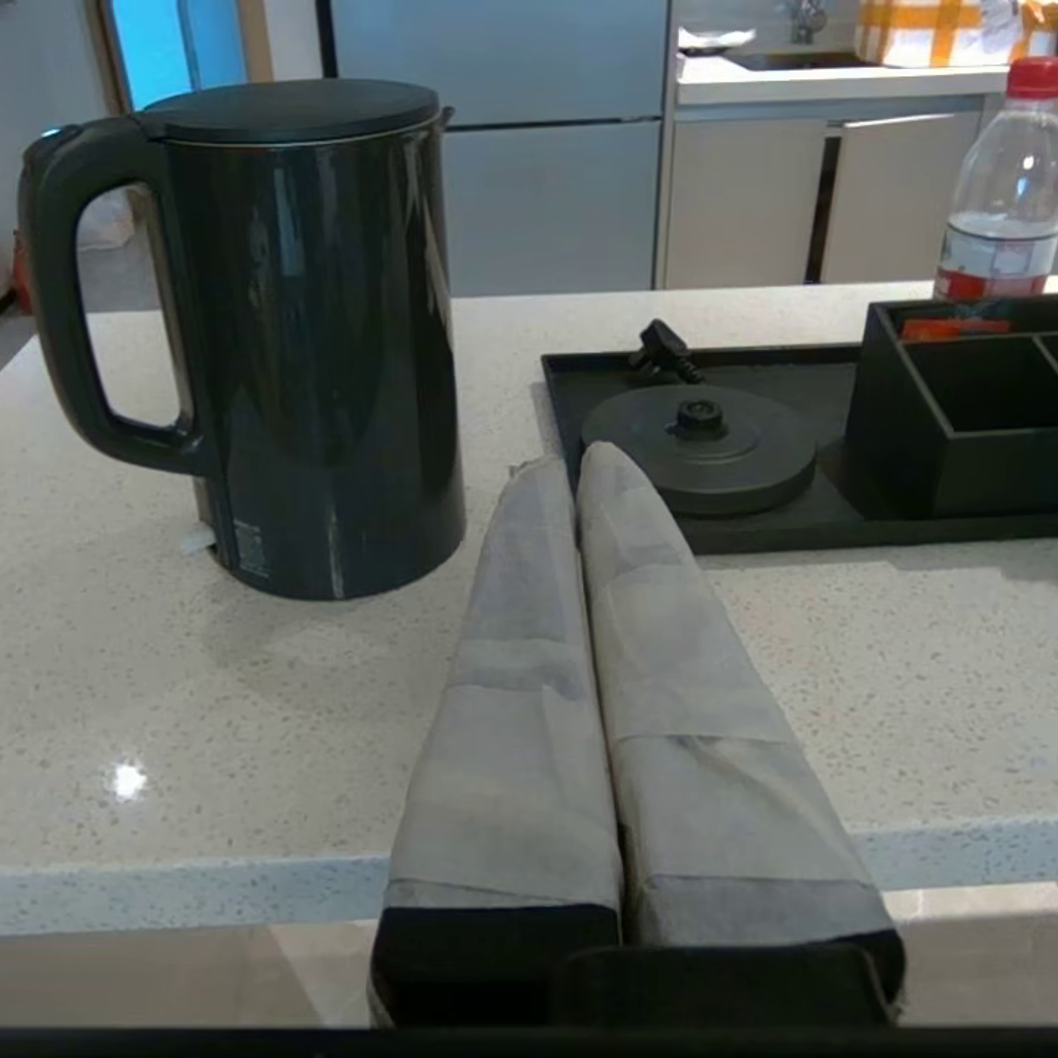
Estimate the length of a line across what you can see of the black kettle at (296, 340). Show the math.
Actual size: about 18.1 cm
Endpoints: (43, 353), (450, 333)
Apparent size = sqrt((450 - 43)^2 + (353 - 333)^2) = 407 px
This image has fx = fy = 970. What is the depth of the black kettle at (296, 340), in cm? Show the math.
Depth = focal length * actual size / apparent size = 970 * 18.1 / 407 = 43.1 cm
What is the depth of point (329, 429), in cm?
44.8
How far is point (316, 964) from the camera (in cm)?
122.2
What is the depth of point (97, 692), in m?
0.445
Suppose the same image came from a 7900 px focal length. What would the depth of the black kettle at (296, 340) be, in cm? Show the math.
Depth = focal length * actual size / apparent size = 7900 * 18.1 / 407 = 351.3 cm
